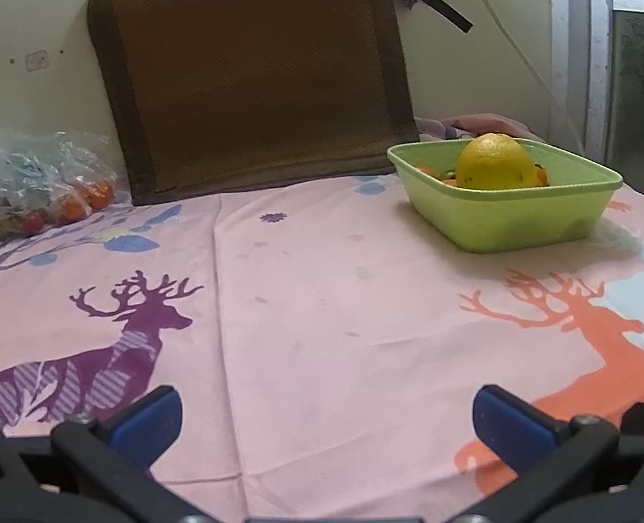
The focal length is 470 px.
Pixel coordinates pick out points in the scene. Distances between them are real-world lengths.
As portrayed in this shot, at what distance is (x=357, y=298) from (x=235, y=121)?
37.6 cm

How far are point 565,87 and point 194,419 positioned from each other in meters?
0.709

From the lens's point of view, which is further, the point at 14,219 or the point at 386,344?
the point at 14,219

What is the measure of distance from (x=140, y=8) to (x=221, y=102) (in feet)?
0.563

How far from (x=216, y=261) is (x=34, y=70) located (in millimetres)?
435

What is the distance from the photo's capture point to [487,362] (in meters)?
0.236

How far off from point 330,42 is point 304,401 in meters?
0.490

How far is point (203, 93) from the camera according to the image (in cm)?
56.2

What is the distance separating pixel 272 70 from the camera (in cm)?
56.3

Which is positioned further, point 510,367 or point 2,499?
point 510,367

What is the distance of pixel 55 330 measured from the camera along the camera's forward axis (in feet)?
0.953

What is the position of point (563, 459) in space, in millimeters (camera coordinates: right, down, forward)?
(44, 36, 72)

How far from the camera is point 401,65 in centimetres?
59.1

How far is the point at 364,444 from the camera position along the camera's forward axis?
0.198 metres

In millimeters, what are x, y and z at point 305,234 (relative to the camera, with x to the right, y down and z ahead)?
(-14, -23, 397)

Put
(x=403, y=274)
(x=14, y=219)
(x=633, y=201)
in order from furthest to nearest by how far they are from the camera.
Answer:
(x=14, y=219) > (x=633, y=201) > (x=403, y=274)

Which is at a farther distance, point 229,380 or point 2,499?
point 229,380

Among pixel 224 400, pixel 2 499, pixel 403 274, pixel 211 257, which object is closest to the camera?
pixel 2 499

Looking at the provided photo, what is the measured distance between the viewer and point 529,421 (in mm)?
101

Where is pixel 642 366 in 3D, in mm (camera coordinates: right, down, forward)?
(183, 58, 215)

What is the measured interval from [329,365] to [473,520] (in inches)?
7.41

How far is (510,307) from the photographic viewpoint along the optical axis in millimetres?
276

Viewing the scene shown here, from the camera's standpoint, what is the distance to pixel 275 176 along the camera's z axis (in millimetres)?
565
